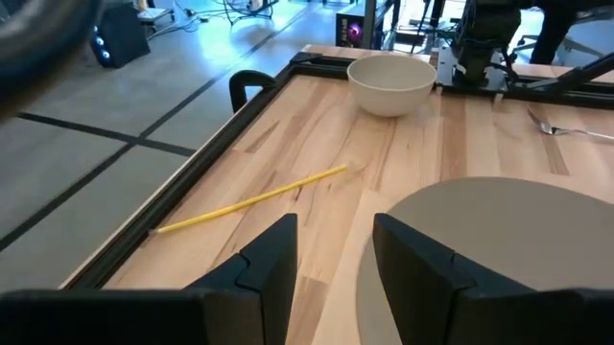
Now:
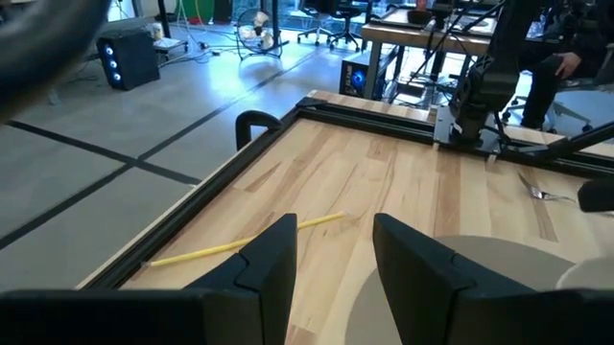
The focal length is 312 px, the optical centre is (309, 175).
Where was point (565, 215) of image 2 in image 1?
[577, 148]
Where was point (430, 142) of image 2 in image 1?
[432, 86]
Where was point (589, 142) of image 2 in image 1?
[603, 69]
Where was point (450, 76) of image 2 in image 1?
[451, 20]
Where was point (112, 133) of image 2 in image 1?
[110, 113]
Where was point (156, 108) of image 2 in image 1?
[150, 84]
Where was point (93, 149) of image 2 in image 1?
[93, 131]
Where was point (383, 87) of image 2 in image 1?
[381, 39]
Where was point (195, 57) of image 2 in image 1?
[183, 25]
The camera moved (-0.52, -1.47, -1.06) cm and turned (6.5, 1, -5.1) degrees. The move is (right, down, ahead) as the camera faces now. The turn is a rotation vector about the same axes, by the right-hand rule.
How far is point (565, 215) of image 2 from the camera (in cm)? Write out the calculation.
Match in image 1: (577, 148)
Lens distortion: small
Without the rotation = (577, 148) rotated by (-6.5, -1, 5.1) degrees = (568, 207)
Disparity in y = 207 − 215 = -8 px, too small to triangulate
Depth by eye ≈ 48.8 cm
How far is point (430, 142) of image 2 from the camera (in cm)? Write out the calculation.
Match in image 1: (432, 86)
Lens distortion: small
Without the rotation = (432, 86) rotated by (-6.5, -1, 5.1) degrees = (429, 134)
Disparity in y = 134 − 142 = -8 px, too small to triangulate
Depth by eye ≈ 65.6 cm
